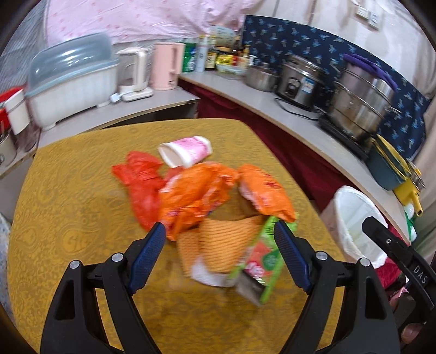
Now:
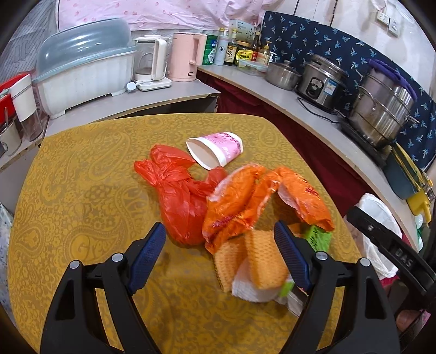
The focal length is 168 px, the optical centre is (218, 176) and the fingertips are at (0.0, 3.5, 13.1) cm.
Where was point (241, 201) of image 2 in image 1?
[195, 194]
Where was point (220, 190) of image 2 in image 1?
[172, 184]
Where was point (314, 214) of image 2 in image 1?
[272, 205]
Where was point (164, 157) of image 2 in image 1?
[136, 161]
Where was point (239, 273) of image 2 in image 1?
[198, 259]
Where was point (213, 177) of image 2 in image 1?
[173, 175]
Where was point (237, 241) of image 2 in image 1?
[197, 231]
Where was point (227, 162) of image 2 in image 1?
[194, 163]
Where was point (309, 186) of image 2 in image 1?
[272, 180]
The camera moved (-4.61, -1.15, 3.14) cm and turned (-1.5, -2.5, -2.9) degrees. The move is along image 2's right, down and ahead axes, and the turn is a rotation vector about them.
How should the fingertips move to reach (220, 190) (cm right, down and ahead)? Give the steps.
Same point in image 1: (172, 184)
Lens distortion: small
Corrected for the turn = (172, 184) rotated by (1.5, 2.5, 2.9) degrees = (180, 177)
Parallax in x = 180 − 220 = -40 px
Pixels from centre = 180 − 218 = -38 px
Depth = (focal length × move right − pixels from centre × move ahead) ÷ parallax = (168 × (-4.61) − (-38) × 3.14) ÷ (-40) = (-774.48 − (-119.32)) ÷ (-40) = -655.16 ÷ (-40) = 16.4 cm
Right of the camera = (x − centre x) × depth ÷ focal length = (220 − 218) × 16.4 ÷ 168 = 0.2 cm
Down from the camera = (y − centre y) × depth ÷ focal length = (190 − 176) × 16.4 ÷ 168 = 1.4 cm
From the fingertips = (right, down, depth) − fingertips = (0.2, 1.4, 16.4) − (0.0, 3.5, 13.1) = (0.2, -2.1, 3.3) cm
Would the fingertips close on that exact spot? no
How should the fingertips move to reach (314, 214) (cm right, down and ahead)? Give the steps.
Same point in image 1: (272, 205)
Lens distortion: too large to triangulate
Estimated depth ≈ 19.8 cm
Right of the camera ≈ 13.1 cm
Down from the camera ≈ 5.1 cm
From the fingertips = (right, down, depth) − fingertips = (13.1, 5.1, 19.8) − (0.0, 3.5, 13.1) = (13.1, 1.6, 6.7) cm
Would the fingertips close on that exact spot? no
